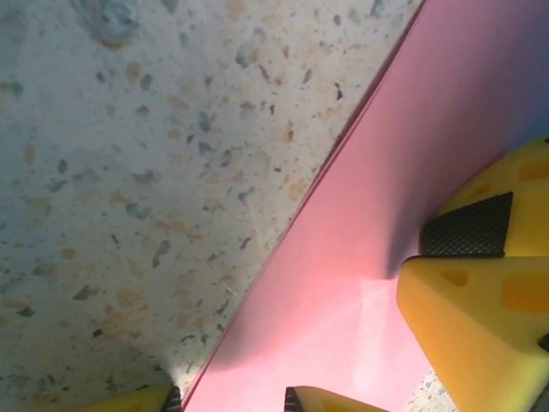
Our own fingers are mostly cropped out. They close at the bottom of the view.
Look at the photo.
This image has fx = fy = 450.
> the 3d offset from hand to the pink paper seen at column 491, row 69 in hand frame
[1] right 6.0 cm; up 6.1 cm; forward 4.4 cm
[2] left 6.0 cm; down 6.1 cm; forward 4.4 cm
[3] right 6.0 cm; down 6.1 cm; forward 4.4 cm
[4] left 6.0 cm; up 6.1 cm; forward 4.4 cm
1
